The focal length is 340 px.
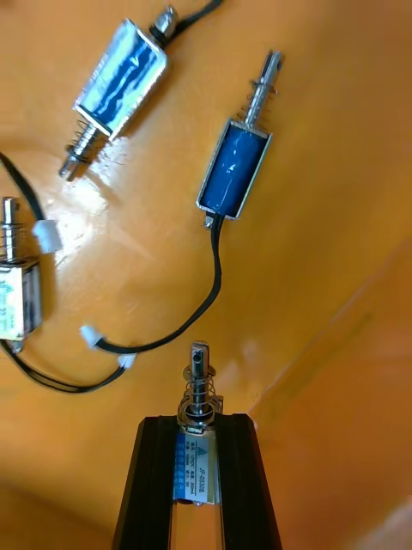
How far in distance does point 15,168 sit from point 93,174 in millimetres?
29

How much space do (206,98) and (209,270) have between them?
0.203 feet

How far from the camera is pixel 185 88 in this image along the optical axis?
0.113m

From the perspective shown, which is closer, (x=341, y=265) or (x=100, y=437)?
(x=341, y=265)

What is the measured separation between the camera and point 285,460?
13.1 centimetres

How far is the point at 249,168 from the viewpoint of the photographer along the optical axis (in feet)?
0.363

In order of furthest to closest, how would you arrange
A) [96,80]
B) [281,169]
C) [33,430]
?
[33,430] > [281,169] > [96,80]

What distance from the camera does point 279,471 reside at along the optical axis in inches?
5.13

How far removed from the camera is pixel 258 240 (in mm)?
129

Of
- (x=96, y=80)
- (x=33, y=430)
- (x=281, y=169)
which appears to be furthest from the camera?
(x=33, y=430)

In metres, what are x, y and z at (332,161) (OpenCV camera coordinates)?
(0.048, -0.037, 0.119)

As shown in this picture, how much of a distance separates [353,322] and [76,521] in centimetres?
17.8

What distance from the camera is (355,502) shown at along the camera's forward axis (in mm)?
100

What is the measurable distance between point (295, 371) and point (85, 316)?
9.4cm

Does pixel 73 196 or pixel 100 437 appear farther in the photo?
pixel 100 437

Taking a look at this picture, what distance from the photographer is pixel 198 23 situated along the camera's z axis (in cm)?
10.6

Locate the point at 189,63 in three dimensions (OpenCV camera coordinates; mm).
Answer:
(-3, -67, 110)

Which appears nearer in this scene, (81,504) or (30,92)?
(30,92)

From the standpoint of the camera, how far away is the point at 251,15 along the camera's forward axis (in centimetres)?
10.5

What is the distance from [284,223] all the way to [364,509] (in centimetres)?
9.3

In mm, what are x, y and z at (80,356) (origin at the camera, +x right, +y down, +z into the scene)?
(-52, 39, 149)

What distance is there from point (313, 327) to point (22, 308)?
115 mm

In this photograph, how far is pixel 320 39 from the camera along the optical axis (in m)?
0.107
